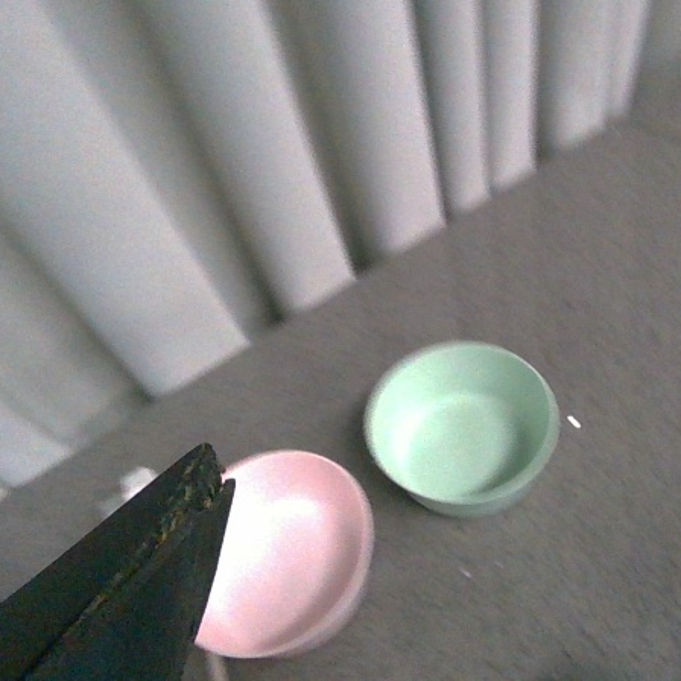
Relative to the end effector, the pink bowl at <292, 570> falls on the left.
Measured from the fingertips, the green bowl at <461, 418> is 13.5 inches away.
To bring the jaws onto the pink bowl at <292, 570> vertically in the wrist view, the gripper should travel 9.9 inches down.
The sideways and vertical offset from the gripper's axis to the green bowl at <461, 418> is 1.2 inches right and 8.3 inches down.
